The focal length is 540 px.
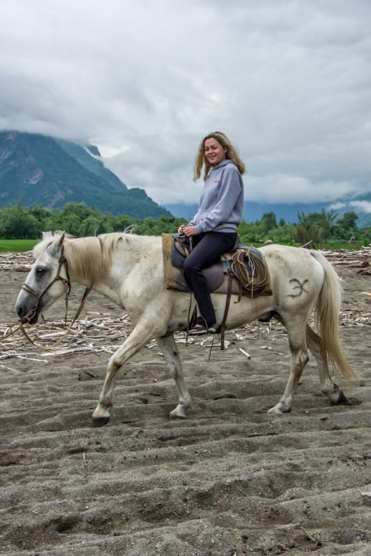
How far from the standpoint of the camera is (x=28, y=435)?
5.73 m

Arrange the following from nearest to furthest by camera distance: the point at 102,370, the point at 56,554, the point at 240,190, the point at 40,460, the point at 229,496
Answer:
1. the point at 56,554
2. the point at 229,496
3. the point at 40,460
4. the point at 240,190
5. the point at 102,370

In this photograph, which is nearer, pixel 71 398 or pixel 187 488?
pixel 187 488

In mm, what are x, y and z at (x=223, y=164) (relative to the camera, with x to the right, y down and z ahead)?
(448, -1350, 6311)

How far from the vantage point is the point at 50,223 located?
61944 mm

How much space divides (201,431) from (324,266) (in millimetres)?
2608

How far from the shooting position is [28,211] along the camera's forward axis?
237ft

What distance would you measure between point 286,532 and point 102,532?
1.28 meters

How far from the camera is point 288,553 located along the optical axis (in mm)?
3646

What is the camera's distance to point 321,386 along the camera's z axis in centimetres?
690

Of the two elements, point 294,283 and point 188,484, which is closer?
point 188,484

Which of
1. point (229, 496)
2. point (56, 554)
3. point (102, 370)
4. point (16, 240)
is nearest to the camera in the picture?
point (56, 554)

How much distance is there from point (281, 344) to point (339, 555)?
697cm

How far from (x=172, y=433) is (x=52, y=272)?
222cm

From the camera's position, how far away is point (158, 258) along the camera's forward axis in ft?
20.9

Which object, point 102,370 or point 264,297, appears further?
point 102,370

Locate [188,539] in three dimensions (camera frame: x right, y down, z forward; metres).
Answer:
(0.02, 1.75, 3.76)

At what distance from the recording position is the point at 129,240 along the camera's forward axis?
648 cm

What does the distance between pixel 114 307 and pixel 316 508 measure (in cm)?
1079

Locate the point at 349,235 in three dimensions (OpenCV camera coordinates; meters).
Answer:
(11.86, -3.12, 39.02)

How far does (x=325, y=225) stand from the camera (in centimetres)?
3303

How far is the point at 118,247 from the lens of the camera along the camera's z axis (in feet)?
21.2

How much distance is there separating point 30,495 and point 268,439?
2.37 metres
